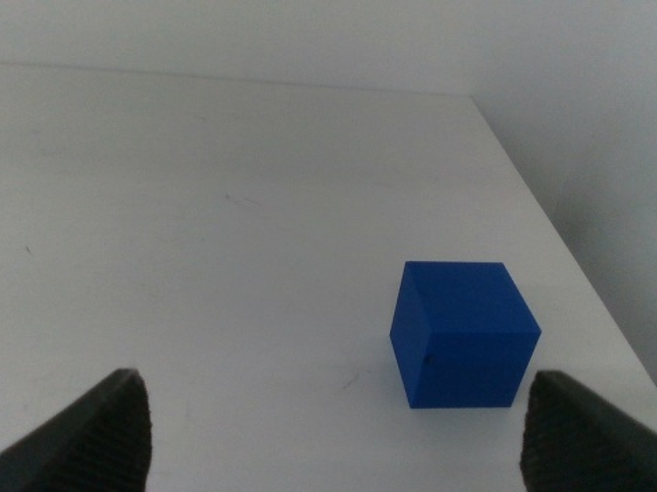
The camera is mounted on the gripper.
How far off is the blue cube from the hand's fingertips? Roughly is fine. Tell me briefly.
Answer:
My estimate: 16 cm.
